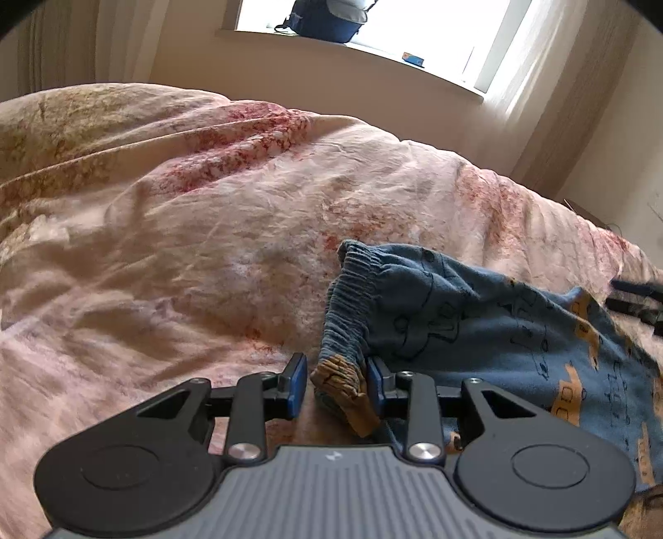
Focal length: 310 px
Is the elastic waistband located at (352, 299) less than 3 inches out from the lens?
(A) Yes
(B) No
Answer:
B
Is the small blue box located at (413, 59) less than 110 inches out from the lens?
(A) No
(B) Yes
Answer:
B
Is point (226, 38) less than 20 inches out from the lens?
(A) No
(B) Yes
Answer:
A
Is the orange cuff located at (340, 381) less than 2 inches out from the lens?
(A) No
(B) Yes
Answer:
A
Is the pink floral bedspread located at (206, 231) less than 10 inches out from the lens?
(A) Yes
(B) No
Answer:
A
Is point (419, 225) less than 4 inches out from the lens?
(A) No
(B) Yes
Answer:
A
